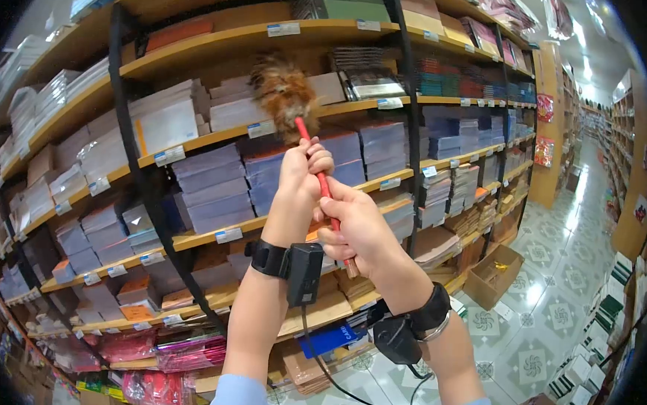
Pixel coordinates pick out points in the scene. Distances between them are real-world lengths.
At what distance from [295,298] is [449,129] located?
101.4 cm

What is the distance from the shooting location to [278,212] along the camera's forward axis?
26.2cm

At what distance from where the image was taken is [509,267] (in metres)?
1.543

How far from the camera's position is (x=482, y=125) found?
3.146 feet

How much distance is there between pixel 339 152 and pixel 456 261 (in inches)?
56.23

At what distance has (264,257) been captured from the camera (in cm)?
24.8

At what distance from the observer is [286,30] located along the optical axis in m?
0.479

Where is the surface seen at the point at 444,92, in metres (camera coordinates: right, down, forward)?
(0.555, -0.503, 0.854)

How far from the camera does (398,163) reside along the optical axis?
822 mm

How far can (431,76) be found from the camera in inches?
30.62

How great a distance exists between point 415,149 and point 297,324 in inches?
35.56

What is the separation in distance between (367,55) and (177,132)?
69.3cm

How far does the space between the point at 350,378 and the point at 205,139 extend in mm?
1528

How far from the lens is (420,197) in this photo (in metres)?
0.879

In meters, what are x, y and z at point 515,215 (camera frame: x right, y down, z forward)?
(2.203, 0.132, 1.942)

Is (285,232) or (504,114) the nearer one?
(285,232)

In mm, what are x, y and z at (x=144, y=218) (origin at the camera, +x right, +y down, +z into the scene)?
(-527, 44, 525)

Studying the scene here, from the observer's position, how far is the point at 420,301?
0.658ft

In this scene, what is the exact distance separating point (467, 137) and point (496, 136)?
38.5cm
